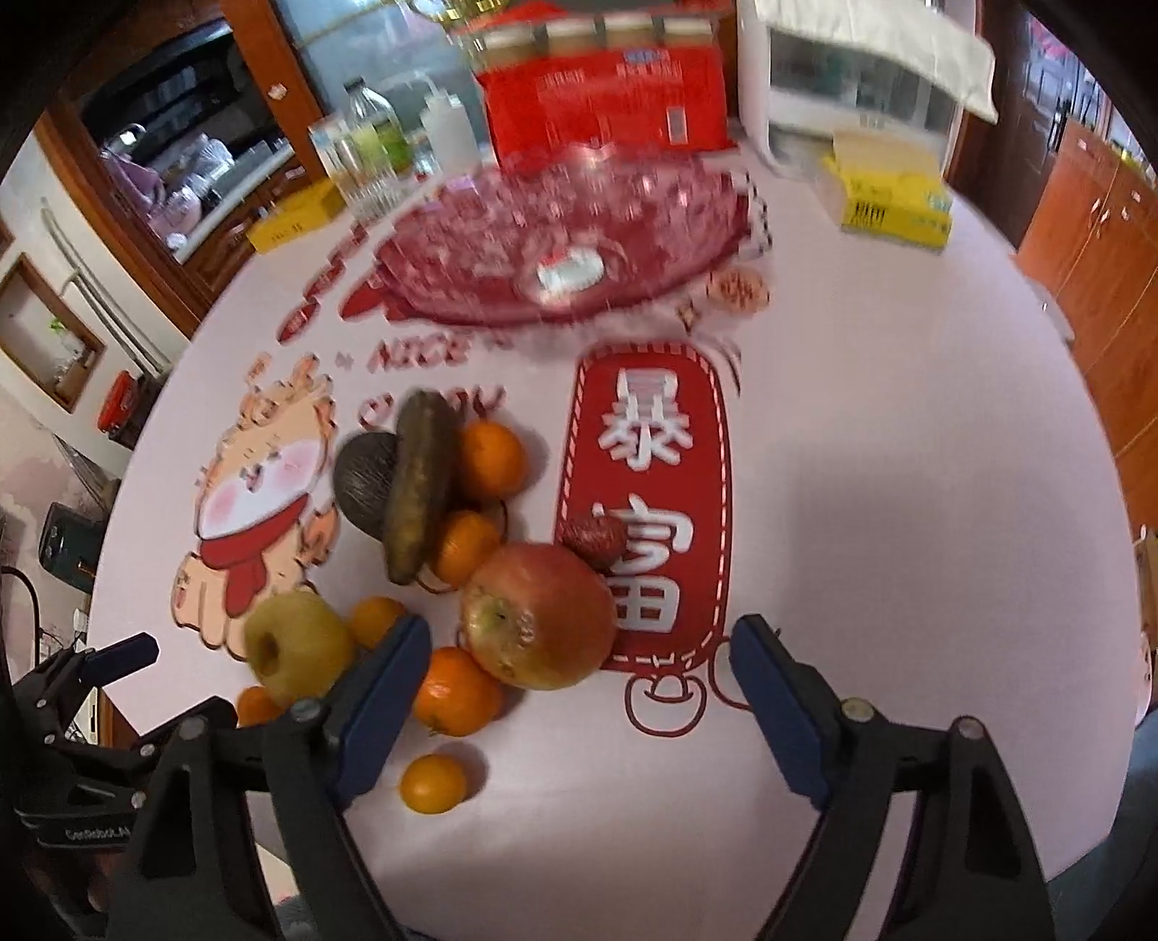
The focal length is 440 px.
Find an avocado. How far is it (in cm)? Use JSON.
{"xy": [363, 465], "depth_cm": 21.7}
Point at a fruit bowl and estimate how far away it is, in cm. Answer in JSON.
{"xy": [588, 233], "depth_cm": 35.0}
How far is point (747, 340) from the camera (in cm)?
27.6
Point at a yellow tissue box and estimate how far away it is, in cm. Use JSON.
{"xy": [307, 211], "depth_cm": 46.5}
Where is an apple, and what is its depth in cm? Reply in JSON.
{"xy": [541, 625], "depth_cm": 16.8}
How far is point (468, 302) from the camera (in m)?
0.29
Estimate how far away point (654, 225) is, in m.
0.32
